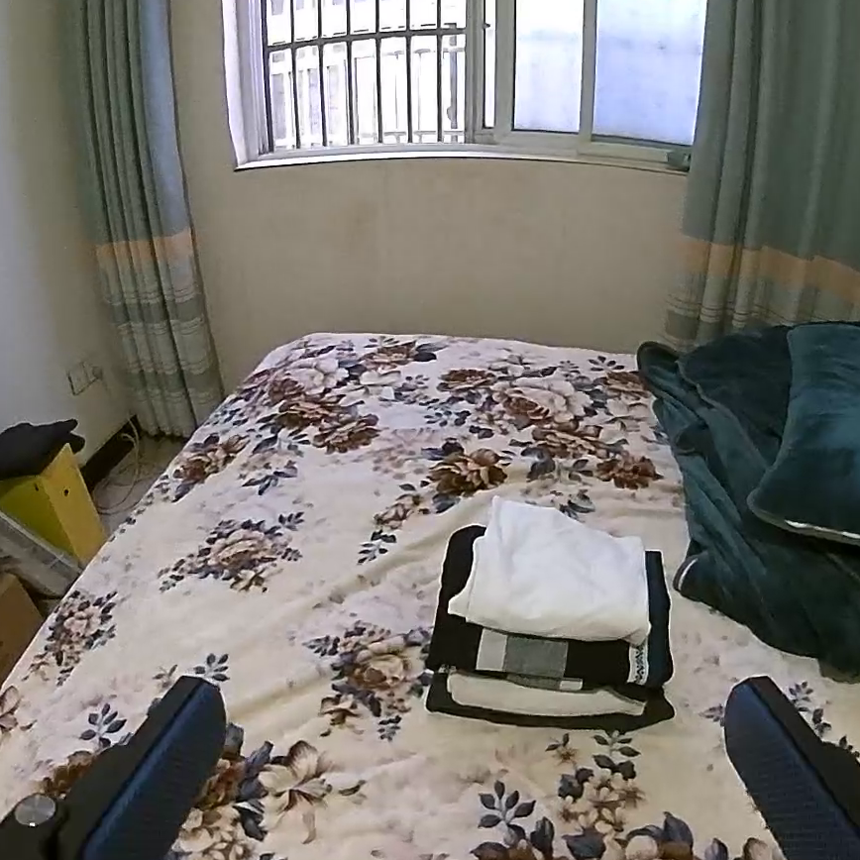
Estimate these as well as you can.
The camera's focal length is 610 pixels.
Pulling the yellow bin at (51, 501) toward the side edge of the photo it's closest to: right or left?
A: right
B: left
B
For someone facing the lens head-on, which arm, left or right, could reach the yellow bin at (51, 501) without crossing their body?
A: right
B: left
A
